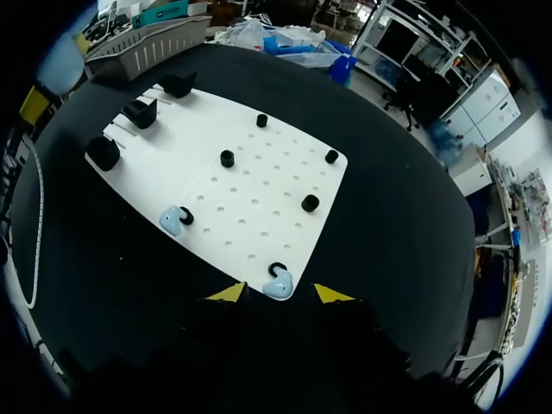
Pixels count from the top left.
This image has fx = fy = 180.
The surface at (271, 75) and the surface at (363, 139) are 18cm apart.
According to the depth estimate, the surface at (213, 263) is 12cm from the camera.
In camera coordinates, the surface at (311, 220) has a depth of 15cm.
